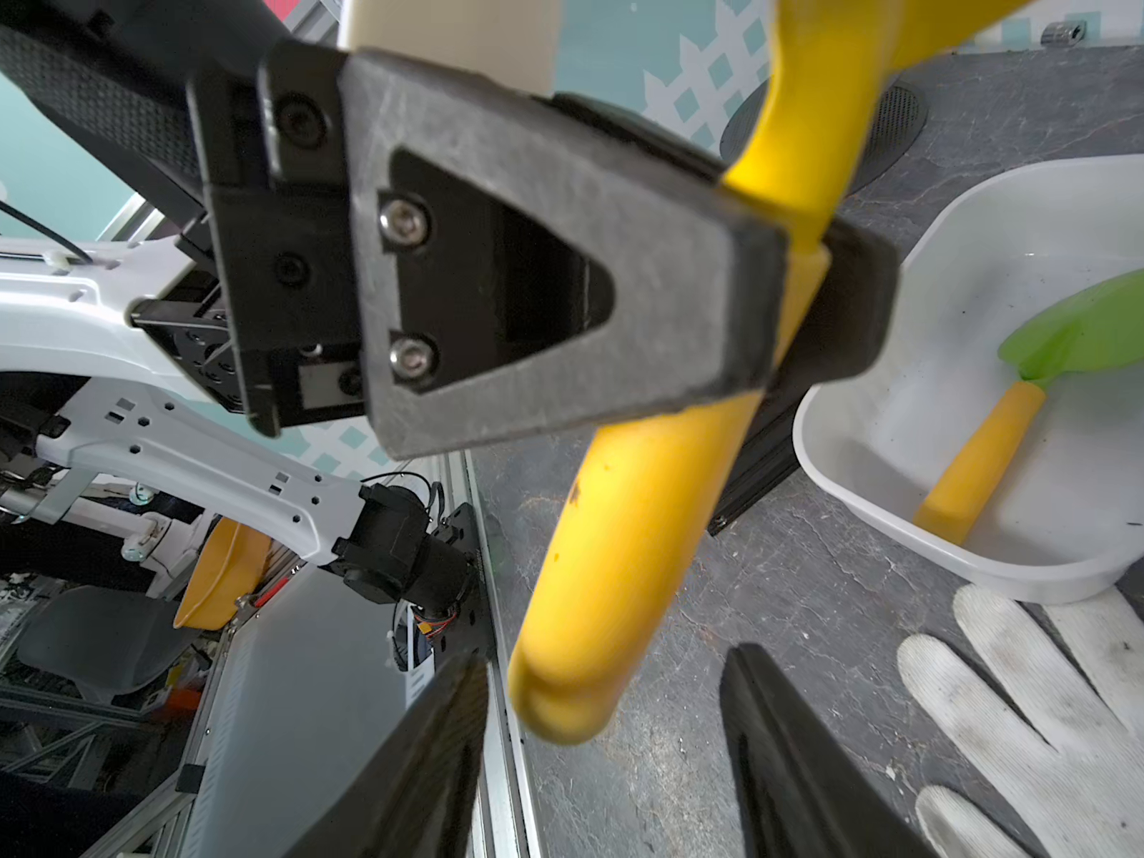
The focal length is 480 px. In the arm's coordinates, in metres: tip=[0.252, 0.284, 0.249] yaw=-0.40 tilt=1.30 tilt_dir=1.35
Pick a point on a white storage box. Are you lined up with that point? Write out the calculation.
White storage box: pixel (1041, 579)
Spot straight below the gripper: (606, 688)
Offset right in the image ≈ 0.104 m
Offset up in the image ≈ 0.067 m
Image right, in the arm's axes = (cos(yaw), sin(yaw)) = (cos(-0.40), sin(-0.40)) = (0.921, -0.389)
Image up, in the arm's axes = (-sin(yaw), cos(yaw)) = (0.389, 0.921)
Move = offset right · image right + offset up · image up = 0.104 · (0.921, -0.389) + 0.067 · (0.389, 0.921) = (0.122, 0.021) m
New position = tip + move = (0.252, 0.284) + (0.122, 0.021) = (0.374, 0.305) m
Distance to move = √(0.122² + 0.021²) = 0.124 m
Lined up (within 0.02 m)? 0.124 ≥ 0.02, so no
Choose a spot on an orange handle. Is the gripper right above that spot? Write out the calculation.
Orange handle: pixel (985, 461)
Spot straight below the gripper: (606, 688)
Offset right in the image ≈ 0.117 m
Offset up in the image ≈ 0.144 m
Image right, in the arm's axes = (cos(yaw), sin(yaw)) = (cos(-0.40), sin(-0.40)) = (0.921, -0.389)
Image up, in the arm's axes = (-sin(yaw), cos(yaw)) = (0.389, 0.921)
Move = offset right · image right + offset up · image up = 0.117 · (0.921, -0.389) + 0.144 · (0.389, 0.921) = (0.164, 0.087) m
New position = tip + move = (0.252, 0.284) + (0.164, 0.087) = (0.416, 0.371) m
Distance to move = √(0.164² + 0.087²) = 0.186 m
Lined up (within 0.02 m)? 0.186 ≥ 0.02, so no
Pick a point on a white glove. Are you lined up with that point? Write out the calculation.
White glove: pixel (1115, 706)
Spot straight below the gripper: (606, 688)
Offset right in the image ≈ 0.112 m
Offset up in the image ≈ 0.035 m (measured in the arm's xy plane; from this camera angle, the point appears below the landing spot)
Image right, in the arm's axes = (cos(yaw), sin(yaw)) = (cos(-0.40), sin(-0.40)) = (0.921, -0.389)
Image up, in the arm's axes = (-sin(yaw), cos(yaw)) = (0.389, 0.921)
Move = offset right · image right + offset up · image up = 0.112 · (0.921, -0.389) + 0.035 · (0.389, 0.921) = (0.117, -0.011) m
New position = tip + move = (0.252, 0.284) + (0.117, -0.011) = (0.369, 0.273) m
Distance to move = √(0.117² + (-0.011)²) = 0.118 m
Lined up (within 0.02 m)? 0.118 ≥ 0.02, so no
